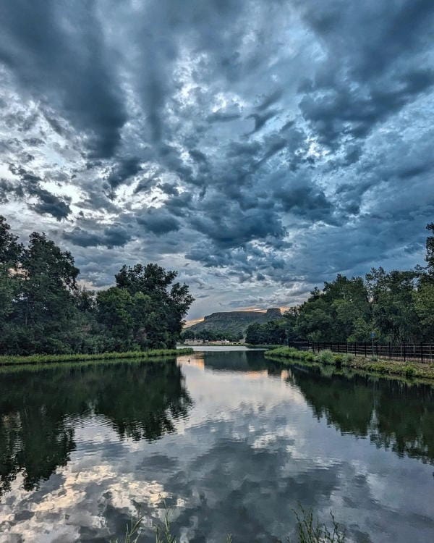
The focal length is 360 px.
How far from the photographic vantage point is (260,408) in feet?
72.8

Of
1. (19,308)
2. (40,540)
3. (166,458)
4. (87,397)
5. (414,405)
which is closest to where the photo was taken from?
(40,540)

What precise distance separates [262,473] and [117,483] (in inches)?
174

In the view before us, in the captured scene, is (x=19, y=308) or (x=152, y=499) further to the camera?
(x=19, y=308)

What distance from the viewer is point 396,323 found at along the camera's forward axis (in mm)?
54219

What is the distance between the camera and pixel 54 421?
18.8 metres

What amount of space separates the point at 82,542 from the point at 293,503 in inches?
203

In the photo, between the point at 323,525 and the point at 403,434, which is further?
the point at 403,434

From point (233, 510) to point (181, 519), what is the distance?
1.34m

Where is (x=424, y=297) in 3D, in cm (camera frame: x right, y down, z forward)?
(2408, 298, 4194)

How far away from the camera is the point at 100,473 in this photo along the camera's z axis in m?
11.6

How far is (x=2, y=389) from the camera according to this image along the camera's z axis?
2967 centimetres

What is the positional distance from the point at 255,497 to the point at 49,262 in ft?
241

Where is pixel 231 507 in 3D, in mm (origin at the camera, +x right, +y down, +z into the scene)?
(358, 5991, 9156)

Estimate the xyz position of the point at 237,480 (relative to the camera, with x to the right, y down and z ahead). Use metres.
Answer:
(0.62, 6.29, 10.88)

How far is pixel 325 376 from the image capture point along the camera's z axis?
3997 centimetres

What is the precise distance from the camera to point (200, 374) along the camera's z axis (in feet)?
146

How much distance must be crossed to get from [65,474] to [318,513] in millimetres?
7740

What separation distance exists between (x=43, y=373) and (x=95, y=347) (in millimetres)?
31677

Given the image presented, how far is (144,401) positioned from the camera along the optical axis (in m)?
24.7

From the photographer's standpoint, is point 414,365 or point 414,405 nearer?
point 414,405

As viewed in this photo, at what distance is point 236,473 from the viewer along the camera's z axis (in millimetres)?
11492

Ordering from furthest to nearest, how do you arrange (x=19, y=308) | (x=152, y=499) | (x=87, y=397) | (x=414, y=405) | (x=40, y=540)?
1. (x=19, y=308)
2. (x=87, y=397)
3. (x=414, y=405)
4. (x=152, y=499)
5. (x=40, y=540)
